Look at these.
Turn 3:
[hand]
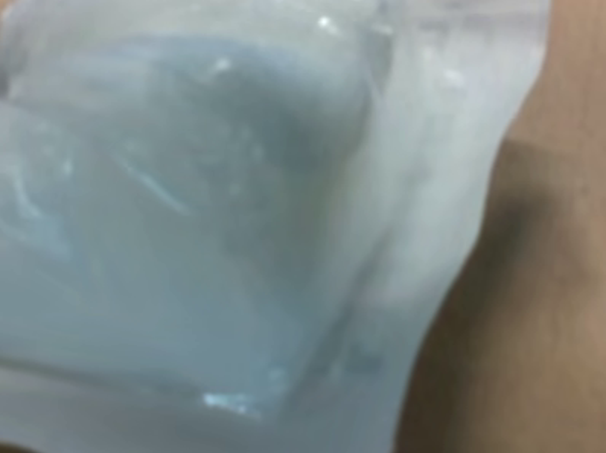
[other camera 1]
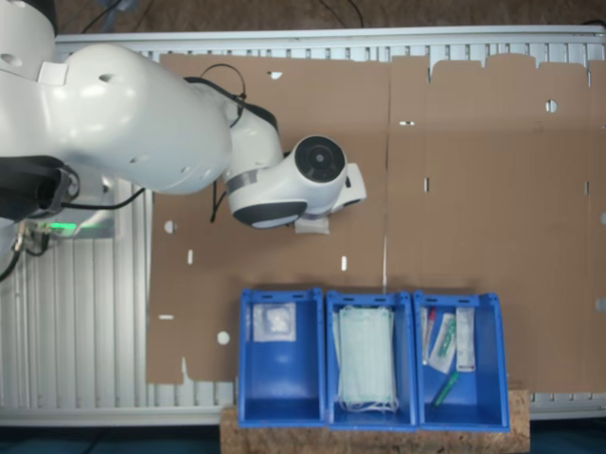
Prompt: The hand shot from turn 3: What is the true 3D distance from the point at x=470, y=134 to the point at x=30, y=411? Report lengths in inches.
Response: 2.5

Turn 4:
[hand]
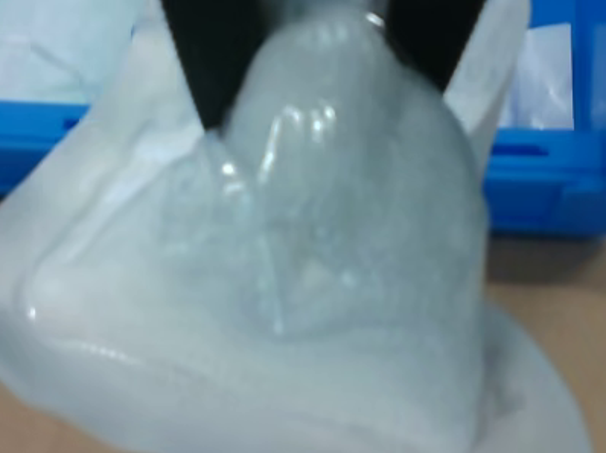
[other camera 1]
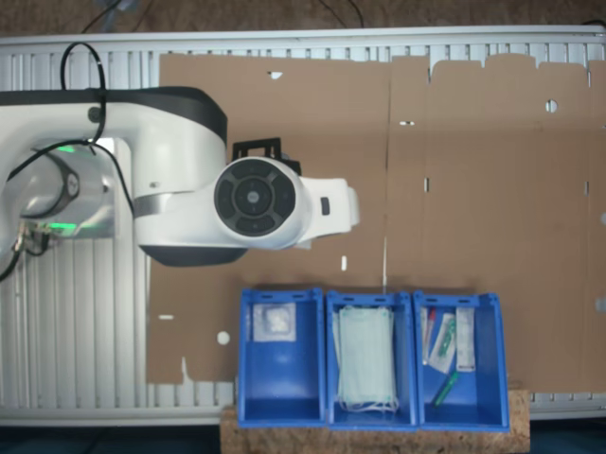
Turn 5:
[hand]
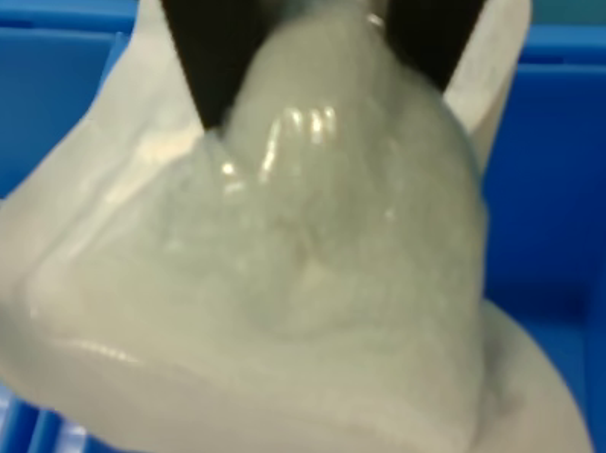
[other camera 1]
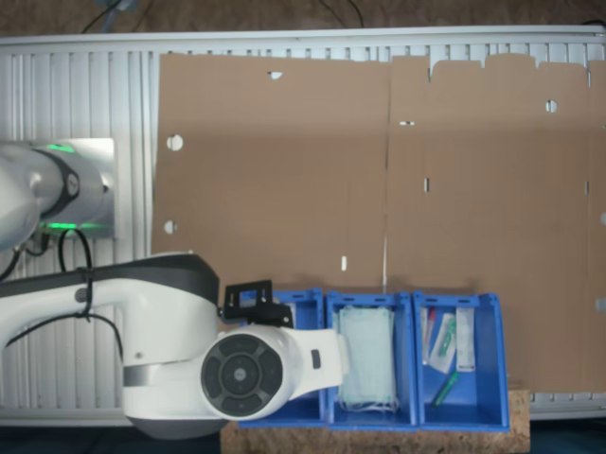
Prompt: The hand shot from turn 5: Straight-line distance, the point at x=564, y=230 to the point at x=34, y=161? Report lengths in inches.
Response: 7.2

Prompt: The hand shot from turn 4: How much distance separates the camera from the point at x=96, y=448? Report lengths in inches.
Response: 13.5

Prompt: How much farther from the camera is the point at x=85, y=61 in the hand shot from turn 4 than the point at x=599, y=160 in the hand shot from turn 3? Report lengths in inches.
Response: 10.7

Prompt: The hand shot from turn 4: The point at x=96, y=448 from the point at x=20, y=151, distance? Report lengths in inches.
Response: 4.5

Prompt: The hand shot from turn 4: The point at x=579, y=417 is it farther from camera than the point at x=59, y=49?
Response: Nope.

